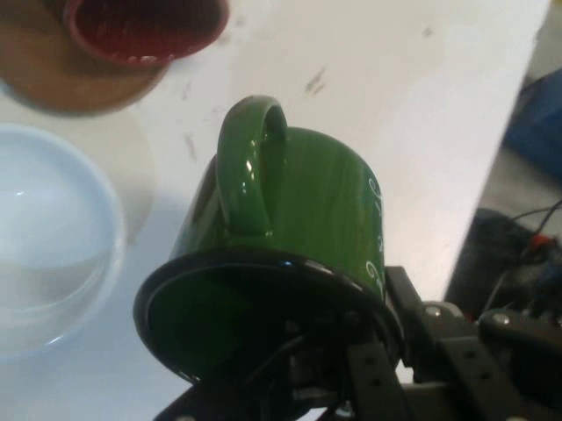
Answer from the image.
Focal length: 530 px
Tell me how far it is between the spot at pixel (3, 116) and the white bowl located at (52, 263). A rough figure will do.
0.12 m
How far is the white bowl located at (52, 263) from where the picture was taken? A rough figure will do.
0.39 m
how far is it the spot at pixel (270, 50) to the spot at pixel (424, 294)
A rough figure will do.
0.22 m
What is the depth value of the spot at pixel (208, 260)? A rough figure will do.
0.14 m
So is the spot at pixel (424, 294) further from the camera than 0.3 m, would you say? Return a boolean.
true
Which object, the spot at pixel (150, 53) or the spot at pixel (270, 50), has more distance to the camera?
the spot at pixel (270, 50)
The spot at pixel (3, 116): more than 0.22 m from the lens or not? Return a boolean.
true
distance the spot at pixel (208, 260) and the spot at pixel (42, 345)
A rough figure will do.
0.24 m
